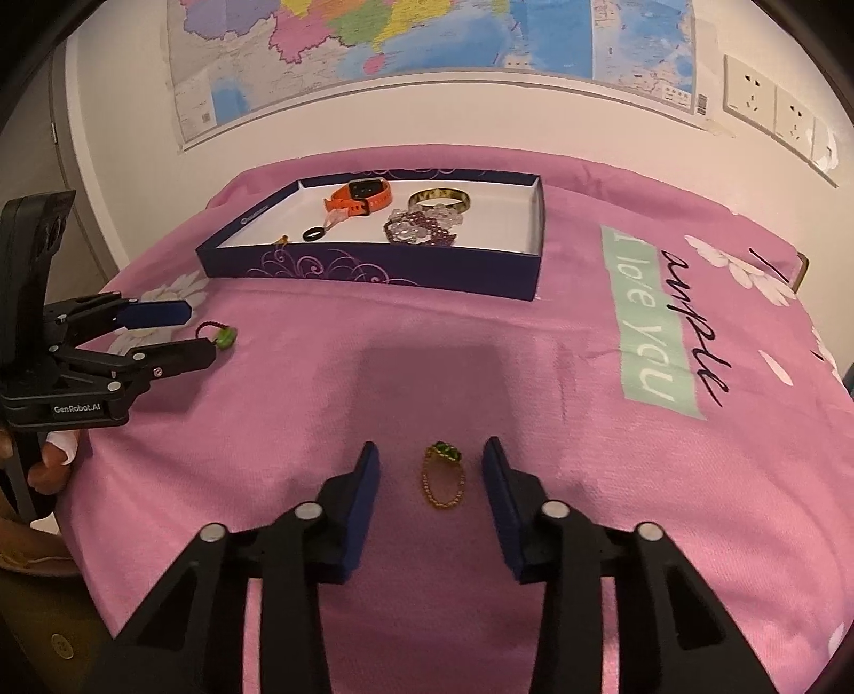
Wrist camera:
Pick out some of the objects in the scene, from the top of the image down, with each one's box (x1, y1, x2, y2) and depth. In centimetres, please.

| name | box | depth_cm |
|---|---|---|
| dark blue box | [196, 169, 545, 301] | 17.3 |
| orange watch | [325, 177, 392, 217] | 32.9 |
| gold patterned bangle | [408, 188, 471, 213] | 28.1 |
| gold beaded ring | [422, 441, 465, 510] | 12.3 |

